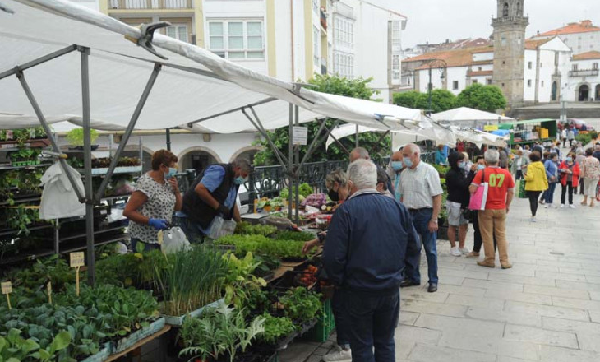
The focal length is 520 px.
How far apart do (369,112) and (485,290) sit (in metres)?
2.95

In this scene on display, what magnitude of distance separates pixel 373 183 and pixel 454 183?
17.0ft

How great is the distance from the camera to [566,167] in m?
15.5

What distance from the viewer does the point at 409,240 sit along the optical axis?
3.89 metres

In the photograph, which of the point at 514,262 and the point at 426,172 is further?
the point at 514,262

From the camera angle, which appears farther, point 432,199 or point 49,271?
point 432,199

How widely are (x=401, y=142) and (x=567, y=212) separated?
17.3 ft

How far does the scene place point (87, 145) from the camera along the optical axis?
3.62m

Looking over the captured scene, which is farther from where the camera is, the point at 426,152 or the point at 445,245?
the point at 426,152

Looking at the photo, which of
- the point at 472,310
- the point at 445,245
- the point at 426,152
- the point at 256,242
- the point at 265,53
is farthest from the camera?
the point at 265,53

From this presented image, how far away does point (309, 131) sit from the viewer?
45.2 feet

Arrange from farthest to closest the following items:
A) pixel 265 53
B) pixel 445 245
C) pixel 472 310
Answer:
pixel 265 53
pixel 445 245
pixel 472 310

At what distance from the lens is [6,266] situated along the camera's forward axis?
614cm

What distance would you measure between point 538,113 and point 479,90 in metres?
12.9

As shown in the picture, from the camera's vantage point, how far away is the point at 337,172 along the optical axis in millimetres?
6957

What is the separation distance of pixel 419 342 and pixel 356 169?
90.1 inches

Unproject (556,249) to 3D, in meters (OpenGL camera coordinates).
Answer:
(4.94, -1.32, -9.78)

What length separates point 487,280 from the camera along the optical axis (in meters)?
7.46

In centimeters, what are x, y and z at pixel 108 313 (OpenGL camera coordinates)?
(-110, -77, -306)

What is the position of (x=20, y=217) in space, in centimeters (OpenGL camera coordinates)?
(-320, -42, -614)

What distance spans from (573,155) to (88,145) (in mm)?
16361

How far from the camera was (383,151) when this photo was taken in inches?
666

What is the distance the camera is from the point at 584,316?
588 cm
